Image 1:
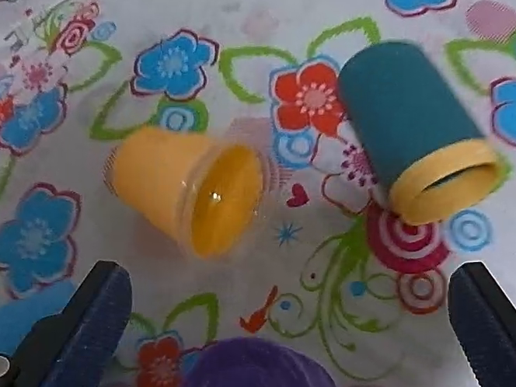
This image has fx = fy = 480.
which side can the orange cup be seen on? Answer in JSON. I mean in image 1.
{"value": "left"}
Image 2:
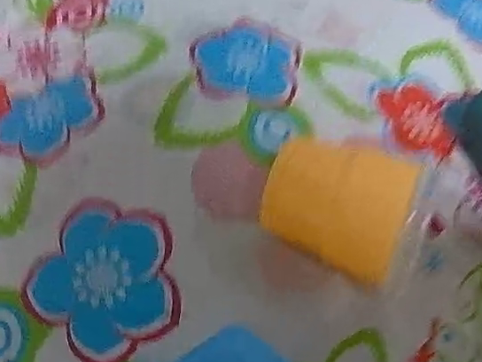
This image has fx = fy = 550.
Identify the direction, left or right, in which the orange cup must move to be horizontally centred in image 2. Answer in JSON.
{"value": "left"}
